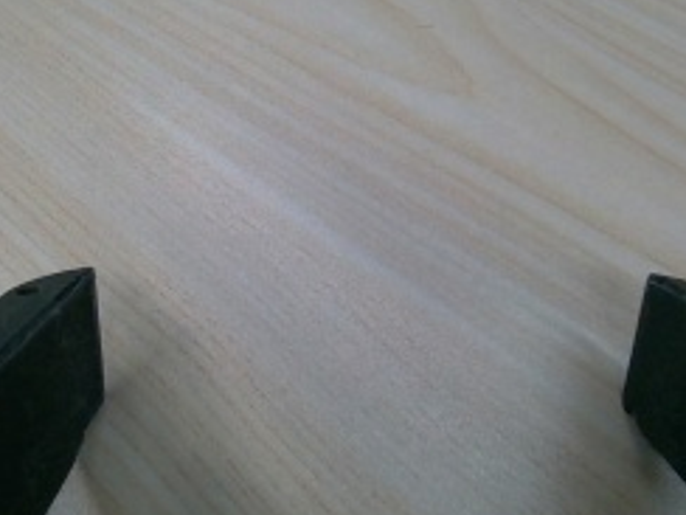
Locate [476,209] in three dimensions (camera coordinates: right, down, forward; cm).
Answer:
(2.5, -0.9, 11.8)

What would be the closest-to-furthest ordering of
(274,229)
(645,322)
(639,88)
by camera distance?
(645,322), (274,229), (639,88)

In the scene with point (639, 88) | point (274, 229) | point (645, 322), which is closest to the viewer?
point (645, 322)

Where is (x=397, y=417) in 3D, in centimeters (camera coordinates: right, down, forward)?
(0.9, 2.6, 9.9)

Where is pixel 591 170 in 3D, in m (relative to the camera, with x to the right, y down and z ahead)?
(0.049, -0.017, 0.123)

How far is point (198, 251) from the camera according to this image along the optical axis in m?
0.111

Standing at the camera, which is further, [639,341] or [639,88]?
[639,88]

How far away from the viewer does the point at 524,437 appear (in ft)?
0.324

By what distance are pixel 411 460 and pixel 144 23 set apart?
11.0 cm

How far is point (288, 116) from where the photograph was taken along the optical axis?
12.6 cm

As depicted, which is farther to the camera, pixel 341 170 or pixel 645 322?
pixel 341 170

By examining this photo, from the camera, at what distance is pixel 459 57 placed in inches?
5.35

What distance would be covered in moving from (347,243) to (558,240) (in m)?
0.039

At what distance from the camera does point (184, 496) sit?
9.2cm

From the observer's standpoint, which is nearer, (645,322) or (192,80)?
(645,322)

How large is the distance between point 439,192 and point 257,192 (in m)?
0.035

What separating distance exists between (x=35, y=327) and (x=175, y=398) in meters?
0.036

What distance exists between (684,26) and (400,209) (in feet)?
0.275

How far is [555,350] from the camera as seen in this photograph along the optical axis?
10.6cm

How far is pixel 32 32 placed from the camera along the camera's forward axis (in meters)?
0.134

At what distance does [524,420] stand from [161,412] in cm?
5.8

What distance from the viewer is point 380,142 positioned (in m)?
0.124

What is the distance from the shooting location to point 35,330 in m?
0.067
